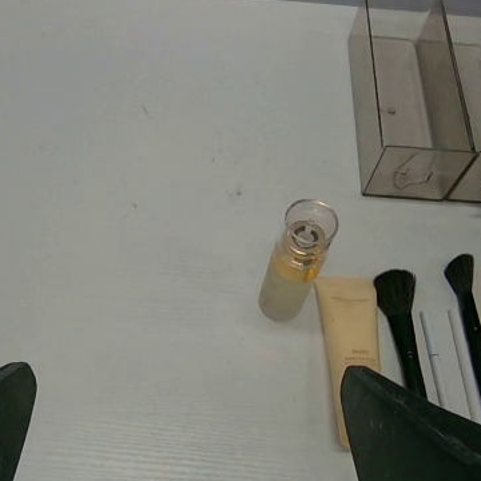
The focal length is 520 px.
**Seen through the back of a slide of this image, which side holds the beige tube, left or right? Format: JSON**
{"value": "left"}

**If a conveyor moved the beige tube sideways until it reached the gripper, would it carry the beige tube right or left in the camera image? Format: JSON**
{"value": "left"}

